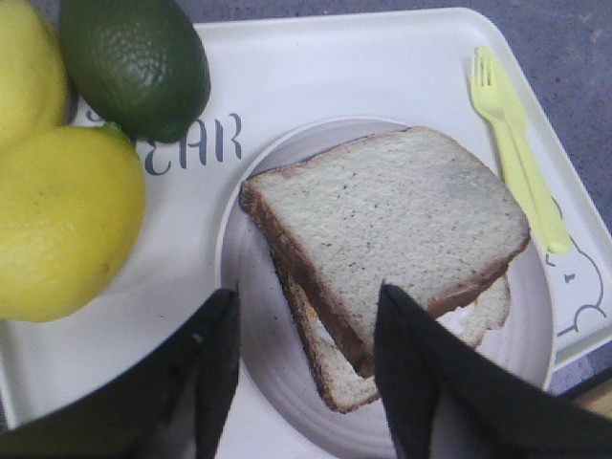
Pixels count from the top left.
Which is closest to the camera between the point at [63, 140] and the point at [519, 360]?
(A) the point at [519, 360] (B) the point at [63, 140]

(B)

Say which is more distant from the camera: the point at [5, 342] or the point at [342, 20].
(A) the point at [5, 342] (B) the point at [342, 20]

(B)

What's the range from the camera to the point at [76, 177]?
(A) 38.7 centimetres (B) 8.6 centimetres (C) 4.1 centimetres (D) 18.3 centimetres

(D)

